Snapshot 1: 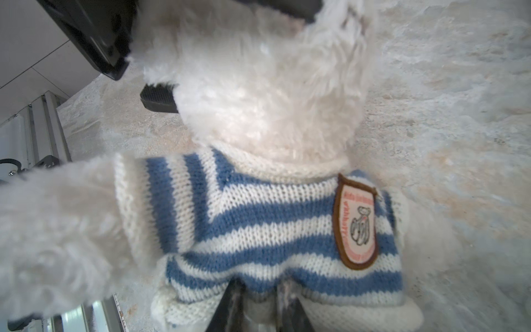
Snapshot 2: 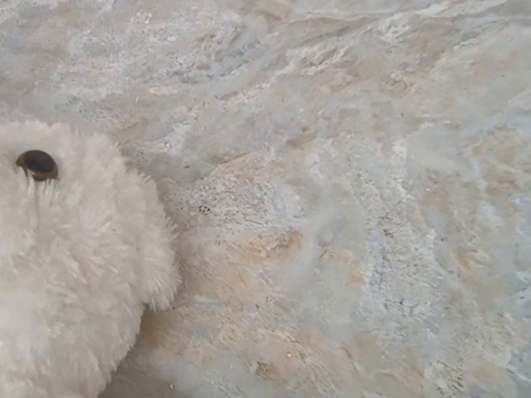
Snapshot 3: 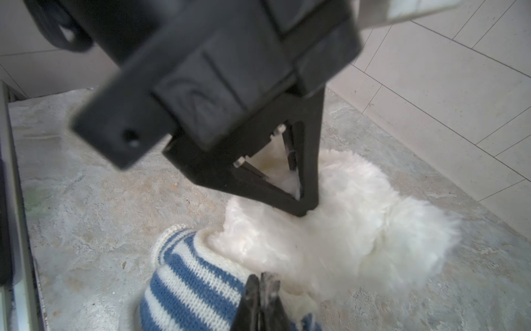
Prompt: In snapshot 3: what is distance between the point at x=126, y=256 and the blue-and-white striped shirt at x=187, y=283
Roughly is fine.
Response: I get 20cm.

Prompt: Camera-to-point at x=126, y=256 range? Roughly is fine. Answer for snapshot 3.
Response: 25cm.

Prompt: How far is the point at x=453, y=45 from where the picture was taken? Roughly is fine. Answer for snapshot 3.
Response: Close to 38cm.

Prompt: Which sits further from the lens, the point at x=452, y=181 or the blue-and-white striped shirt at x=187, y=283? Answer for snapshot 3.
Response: The point at x=452, y=181 is farther.

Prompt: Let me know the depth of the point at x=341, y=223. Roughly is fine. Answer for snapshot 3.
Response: 11cm or so.

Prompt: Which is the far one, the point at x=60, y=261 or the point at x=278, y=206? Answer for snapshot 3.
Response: It's the point at x=60, y=261.

